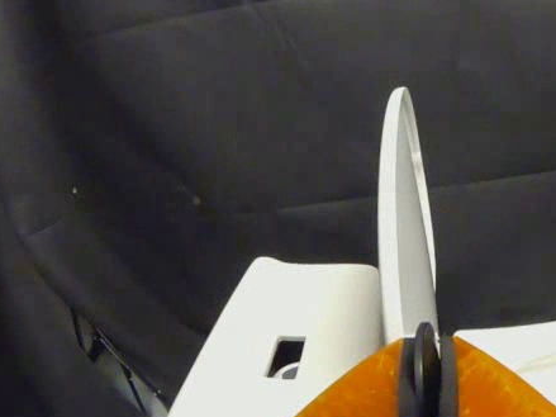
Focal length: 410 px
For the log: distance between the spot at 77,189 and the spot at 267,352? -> 0.648 meters.
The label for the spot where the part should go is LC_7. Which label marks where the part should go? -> LC_7
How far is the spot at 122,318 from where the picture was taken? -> 1.015 meters.
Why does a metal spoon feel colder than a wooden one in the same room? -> Metal conducts heat away from your hand faster than wood does.
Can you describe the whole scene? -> Dark, creased fabric fills the background. In front of it are a white object with a small opening and a thin upright white piece with a curved top. Orange gripper fingers with dark parts between them reach in from the bottom edge.
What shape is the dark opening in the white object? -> Roughly square
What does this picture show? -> A smooth white object with a thin, rounded white piece standing upright beside it, seen past orange gripper fingers.
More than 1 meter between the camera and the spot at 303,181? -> No.
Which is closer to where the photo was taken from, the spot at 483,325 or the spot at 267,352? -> The spot at 267,352.
